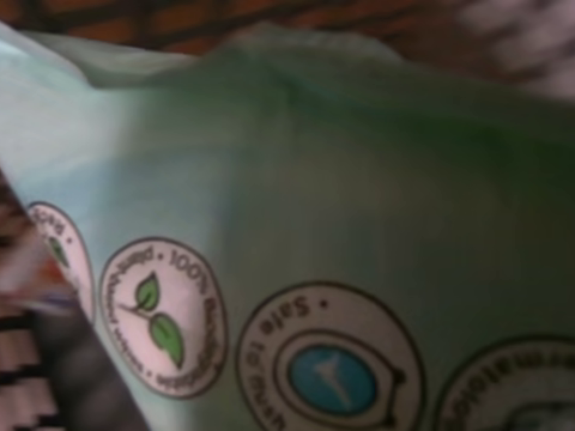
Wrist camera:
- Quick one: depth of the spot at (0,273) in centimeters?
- 26.4cm
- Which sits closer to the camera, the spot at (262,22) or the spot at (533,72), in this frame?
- The spot at (262,22)
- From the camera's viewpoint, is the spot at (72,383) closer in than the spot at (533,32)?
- No
